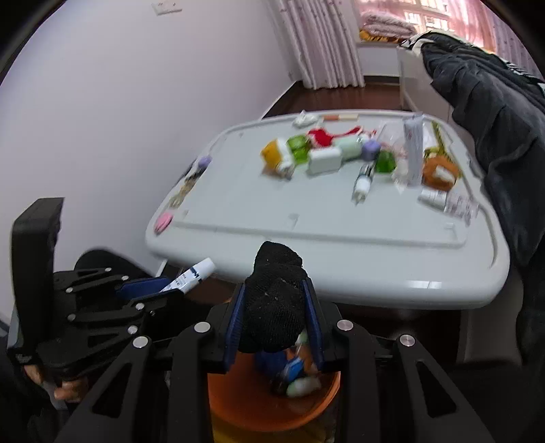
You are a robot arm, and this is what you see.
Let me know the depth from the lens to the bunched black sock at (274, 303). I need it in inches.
4.1 inches
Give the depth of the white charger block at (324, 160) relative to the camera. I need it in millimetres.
315 millimetres
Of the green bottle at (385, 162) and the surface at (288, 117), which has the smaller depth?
the green bottle at (385, 162)
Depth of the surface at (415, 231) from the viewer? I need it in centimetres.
22.0 centimetres
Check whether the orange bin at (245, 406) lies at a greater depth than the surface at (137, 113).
nope
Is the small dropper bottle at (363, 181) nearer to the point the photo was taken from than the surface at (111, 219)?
yep
